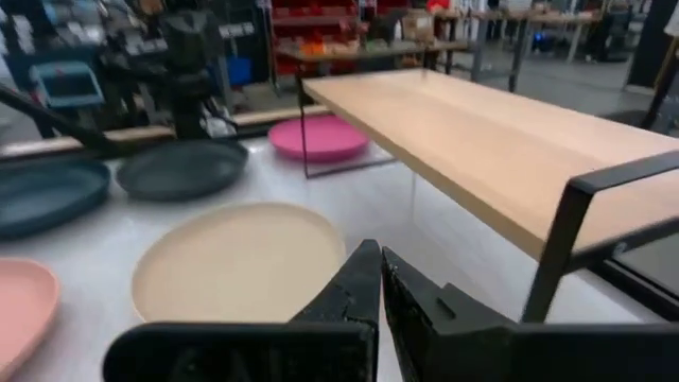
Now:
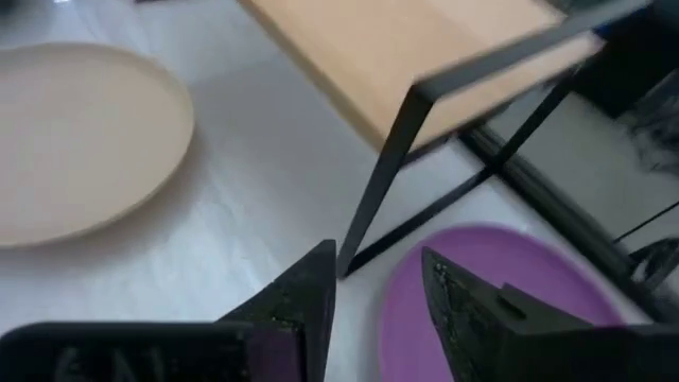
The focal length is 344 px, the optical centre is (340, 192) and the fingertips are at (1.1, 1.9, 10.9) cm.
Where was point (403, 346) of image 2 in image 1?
out of view
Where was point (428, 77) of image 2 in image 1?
[581, 175]
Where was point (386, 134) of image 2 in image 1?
[545, 237]
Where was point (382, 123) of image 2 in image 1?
[539, 230]
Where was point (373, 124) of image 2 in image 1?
[531, 231]
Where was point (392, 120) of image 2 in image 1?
[548, 225]
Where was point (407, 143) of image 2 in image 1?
[569, 244]
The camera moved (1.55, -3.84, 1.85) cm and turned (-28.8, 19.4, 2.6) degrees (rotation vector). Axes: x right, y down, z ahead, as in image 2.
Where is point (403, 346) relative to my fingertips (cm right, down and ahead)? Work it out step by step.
Match in image 1: out of view, so can't triangulate
Depth by eye ≈ 24.1 cm
Right of the camera = (x − centre x) × depth ÷ focal length = (403 − 340) × 24.1 ÷ 344 = 4.4 cm
Down from the camera = (y − centre y) × depth ÷ focal length = (346 − 192) × 24.1 ÷ 344 = 10.8 cm
Offset = (right, down, depth) − fingertips = (4.4, 10.8, 24.1) − (1.1, 1.9, 10.9) = (3.3, 8.9, 13.2) cm
Between the fingers? no
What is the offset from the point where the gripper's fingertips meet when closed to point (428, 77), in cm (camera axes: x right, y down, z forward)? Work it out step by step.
Match in image 1: (581, 175)
Lens distortion: small
Without the rotation = (581, 175) rotated by (28.8, -19.4, -2.6) degrees = (453, -10)
Shift in y = -10 − 77 = -87 px
Pixels from centre = -10 − 192 = -202 px
Depth = (focal length × move down − pixels from centre × move ahead) ÷ shift = (344 × (-3.84) − (-202) × 1.85) ÷ (-87) = (-1320.96 − (-373.7)) ÷ (-87) = -947.26 ÷ (-87) = 10.9 cm
Right of the camera = (x − centre x) × depth ÷ focal length = (428 − 340) × 10.9 ÷ 344 = 2.8 cm
Down from the camera = (y − centre y) × depth ÷ focal length = (77 − 192) × 10.9 ÷ 344 = -3.6 cm
Offset = (right, down, depth) − fingertips = (2.8, -3.6, 10.9) − (1.1, 1.9, 10.9) = (1.7, -5.5, 0.0) cm
Between the fingers? no
